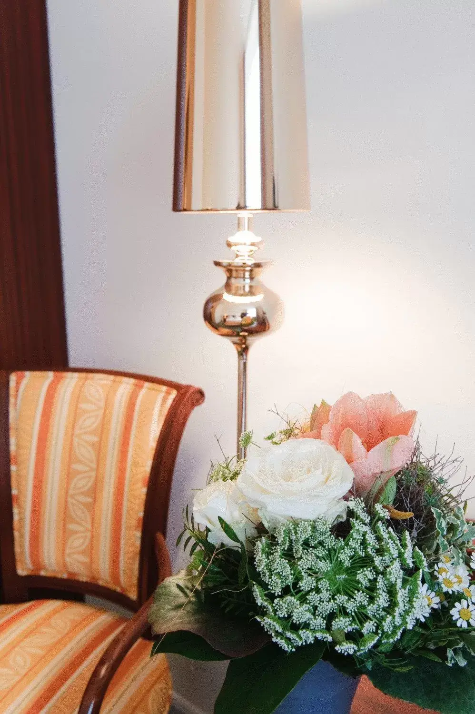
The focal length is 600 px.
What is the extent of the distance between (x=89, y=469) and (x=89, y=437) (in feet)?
0.24

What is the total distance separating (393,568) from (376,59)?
3.03 feet

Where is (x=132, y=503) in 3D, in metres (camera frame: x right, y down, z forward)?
(-0.23, 0.32, 1.32)

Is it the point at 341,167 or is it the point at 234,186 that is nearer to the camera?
the point at 234,186

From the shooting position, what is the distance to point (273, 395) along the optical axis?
1.35m

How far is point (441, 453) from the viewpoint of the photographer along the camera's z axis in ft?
3.65

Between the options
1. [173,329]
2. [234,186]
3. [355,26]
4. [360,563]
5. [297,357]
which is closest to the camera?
[360,563]

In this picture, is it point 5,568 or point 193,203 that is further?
point 5,568

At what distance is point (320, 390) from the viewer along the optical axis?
1.27 metres

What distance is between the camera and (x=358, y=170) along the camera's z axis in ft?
3.75

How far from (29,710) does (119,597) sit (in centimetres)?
34

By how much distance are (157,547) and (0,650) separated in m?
0.37

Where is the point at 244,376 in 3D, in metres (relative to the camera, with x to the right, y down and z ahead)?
(0.01, 0.04, 1.15)

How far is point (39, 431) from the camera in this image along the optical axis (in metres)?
1.42

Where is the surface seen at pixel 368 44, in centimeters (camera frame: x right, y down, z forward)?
(24, -57, 109)

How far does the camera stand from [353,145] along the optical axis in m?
1.14

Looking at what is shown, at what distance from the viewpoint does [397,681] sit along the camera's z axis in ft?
1.78

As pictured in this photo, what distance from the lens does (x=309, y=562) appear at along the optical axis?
0.54m

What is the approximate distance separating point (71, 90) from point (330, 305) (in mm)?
1028

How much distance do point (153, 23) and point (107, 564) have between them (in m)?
1.29

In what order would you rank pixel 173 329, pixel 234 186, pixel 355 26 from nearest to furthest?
pixel 234 186 < pixel 355 26 < pixel 173 329

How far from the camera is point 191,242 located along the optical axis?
4.78 feet
